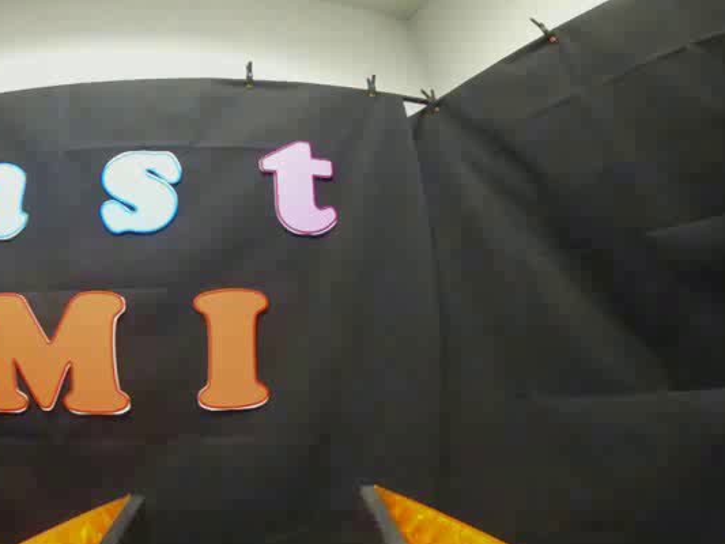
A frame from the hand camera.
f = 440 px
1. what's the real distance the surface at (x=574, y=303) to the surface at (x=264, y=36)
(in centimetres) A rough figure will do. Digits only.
174
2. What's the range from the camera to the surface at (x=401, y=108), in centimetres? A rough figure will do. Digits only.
135
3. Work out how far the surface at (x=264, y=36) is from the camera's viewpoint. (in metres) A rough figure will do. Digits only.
1.68
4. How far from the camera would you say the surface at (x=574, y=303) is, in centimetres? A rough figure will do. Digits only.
92
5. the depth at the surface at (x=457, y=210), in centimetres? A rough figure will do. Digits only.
120
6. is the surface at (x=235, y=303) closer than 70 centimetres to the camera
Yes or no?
no
